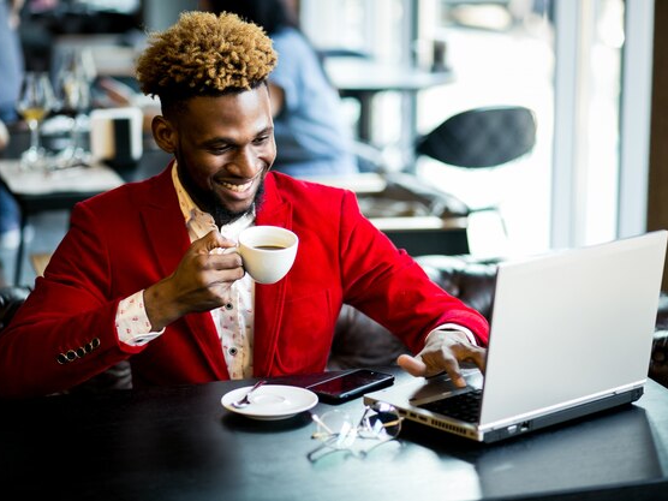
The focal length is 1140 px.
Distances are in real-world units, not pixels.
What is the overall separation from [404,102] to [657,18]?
4477 mm

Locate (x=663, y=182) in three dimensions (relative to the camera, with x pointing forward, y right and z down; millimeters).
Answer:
(3300, 959, -199)

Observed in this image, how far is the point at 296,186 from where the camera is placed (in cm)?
227

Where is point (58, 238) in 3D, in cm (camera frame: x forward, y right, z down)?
(655, -158, -7)

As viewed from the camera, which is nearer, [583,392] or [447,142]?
[583,392]

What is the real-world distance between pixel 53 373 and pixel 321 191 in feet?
2.15

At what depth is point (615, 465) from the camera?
1.60 metres

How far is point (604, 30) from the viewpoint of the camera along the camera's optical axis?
466 cm

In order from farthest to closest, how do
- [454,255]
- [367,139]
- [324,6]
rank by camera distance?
[324,6] > [367,139] > [454,255]

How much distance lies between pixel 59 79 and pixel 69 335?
2494 millimetres

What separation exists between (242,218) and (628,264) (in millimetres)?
780

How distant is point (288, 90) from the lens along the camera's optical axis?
4.68m

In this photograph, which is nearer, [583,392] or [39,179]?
[583,392]

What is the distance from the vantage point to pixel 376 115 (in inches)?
353

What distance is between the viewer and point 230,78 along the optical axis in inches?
79.5

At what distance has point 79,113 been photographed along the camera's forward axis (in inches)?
165

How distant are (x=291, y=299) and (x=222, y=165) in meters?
0.31

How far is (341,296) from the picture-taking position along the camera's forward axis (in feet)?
7.53

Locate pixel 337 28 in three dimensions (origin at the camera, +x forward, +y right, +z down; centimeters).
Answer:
(977, 3, -191)

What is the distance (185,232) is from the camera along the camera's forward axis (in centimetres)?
216

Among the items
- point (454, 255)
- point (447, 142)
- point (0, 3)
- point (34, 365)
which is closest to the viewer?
point (34, 365)

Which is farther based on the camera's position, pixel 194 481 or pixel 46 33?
pixel 46 33

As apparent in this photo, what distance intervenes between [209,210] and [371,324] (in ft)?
2.58
